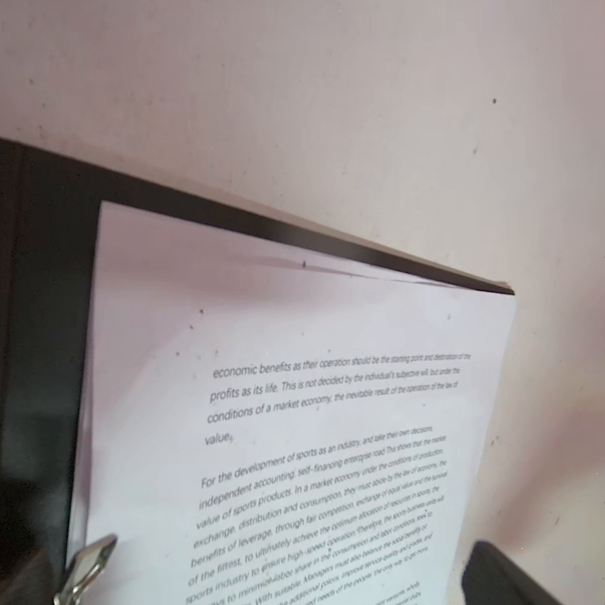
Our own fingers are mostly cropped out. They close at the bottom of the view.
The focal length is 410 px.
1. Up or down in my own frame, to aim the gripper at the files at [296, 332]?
up
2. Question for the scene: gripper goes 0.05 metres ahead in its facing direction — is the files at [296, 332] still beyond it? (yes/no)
yes
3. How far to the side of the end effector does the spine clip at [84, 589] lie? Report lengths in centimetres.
4 centimetres left
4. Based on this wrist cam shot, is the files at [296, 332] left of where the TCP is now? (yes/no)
no
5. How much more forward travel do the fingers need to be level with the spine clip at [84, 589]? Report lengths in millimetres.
around 12 millimetres
